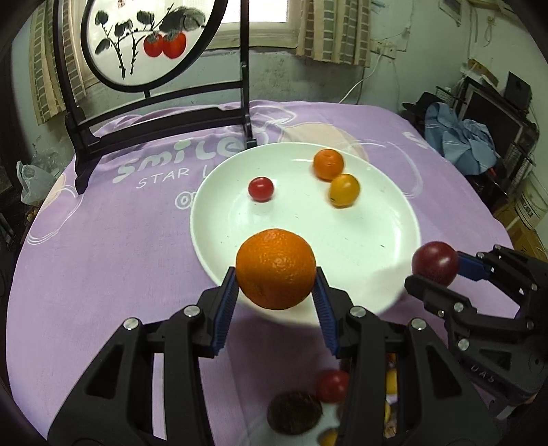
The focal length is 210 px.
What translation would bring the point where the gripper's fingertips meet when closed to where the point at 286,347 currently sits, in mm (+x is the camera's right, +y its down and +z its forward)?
(11, 73, 22)

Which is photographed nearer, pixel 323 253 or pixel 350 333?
pixel 350 333

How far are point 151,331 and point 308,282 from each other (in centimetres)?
7.8

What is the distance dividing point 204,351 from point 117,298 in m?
0.17

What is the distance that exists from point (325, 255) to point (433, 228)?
172 mm

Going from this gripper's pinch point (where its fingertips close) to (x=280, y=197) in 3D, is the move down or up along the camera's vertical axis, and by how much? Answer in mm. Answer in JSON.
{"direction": "up", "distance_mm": 60}

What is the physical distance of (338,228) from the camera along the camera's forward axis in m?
0.23

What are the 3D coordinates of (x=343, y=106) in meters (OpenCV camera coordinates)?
(0.178, -0.285, 0.464)

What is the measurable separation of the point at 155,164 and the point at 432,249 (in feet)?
1.24

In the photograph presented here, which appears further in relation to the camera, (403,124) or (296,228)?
(403,124)

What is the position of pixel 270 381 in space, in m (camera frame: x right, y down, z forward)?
(-0.003, 0.131, 0.132)

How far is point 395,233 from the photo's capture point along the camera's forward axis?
22.1cm

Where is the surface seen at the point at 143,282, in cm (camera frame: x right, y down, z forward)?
(-13.4, 6.6, 18.0)

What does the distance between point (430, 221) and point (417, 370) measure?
0.877 feet

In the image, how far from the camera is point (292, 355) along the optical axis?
0.484 ft

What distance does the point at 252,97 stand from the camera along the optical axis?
881 millimetres

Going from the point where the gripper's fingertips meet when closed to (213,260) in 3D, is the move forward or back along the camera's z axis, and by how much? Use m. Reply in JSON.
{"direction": "forward", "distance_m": 0.050}

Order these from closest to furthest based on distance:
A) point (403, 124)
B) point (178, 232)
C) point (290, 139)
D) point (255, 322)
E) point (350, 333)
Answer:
point (350, 333) → point (255, 322) → point (178, 232) → point (290, 139) → point (403, 124)

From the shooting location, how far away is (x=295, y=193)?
26.7 centimetres

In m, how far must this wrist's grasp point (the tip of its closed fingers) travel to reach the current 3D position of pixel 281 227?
0.10

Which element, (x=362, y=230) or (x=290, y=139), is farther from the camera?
(x=290, y=139)

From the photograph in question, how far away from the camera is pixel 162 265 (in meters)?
0.19

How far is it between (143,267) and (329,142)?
13.07 inches

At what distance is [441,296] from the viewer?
0.10 meters

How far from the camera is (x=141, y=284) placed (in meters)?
0.18

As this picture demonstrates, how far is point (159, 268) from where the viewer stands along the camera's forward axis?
192mm

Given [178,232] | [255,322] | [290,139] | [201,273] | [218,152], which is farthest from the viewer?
[290,139]
